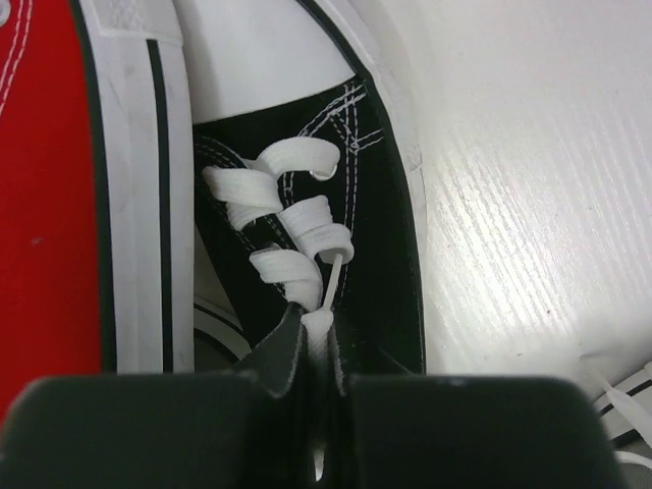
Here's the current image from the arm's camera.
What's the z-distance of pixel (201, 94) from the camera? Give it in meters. 0.129m
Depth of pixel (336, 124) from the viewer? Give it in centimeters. 13.6cm
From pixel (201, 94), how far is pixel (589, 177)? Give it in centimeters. 14.3cm
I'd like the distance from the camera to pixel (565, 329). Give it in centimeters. 16.8cm
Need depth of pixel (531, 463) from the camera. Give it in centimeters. 3.1cm
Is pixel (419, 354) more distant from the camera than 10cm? yep
